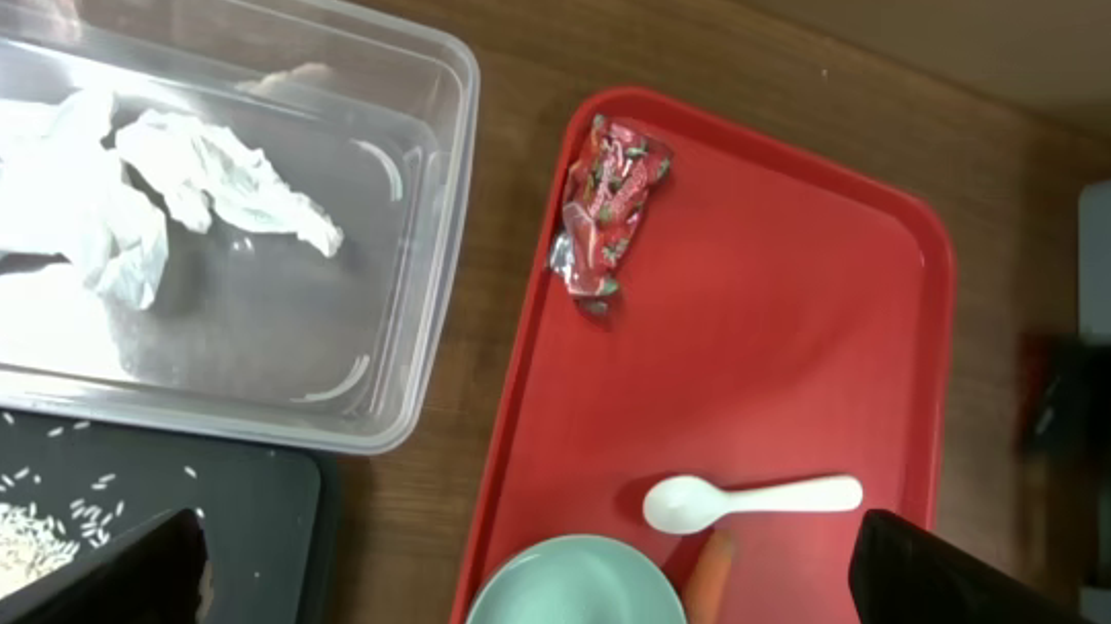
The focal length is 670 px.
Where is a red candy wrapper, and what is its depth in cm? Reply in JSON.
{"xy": [623, 163], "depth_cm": 40.4}
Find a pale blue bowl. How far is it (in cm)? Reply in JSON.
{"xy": [578, 614], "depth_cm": 35.4}
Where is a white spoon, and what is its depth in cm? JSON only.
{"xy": [686, 501], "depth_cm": 38.5}
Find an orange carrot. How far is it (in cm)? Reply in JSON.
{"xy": [705, 588], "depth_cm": 37.3}
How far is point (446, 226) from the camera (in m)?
0.281
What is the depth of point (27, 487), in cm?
30.7
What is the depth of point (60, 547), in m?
0.306
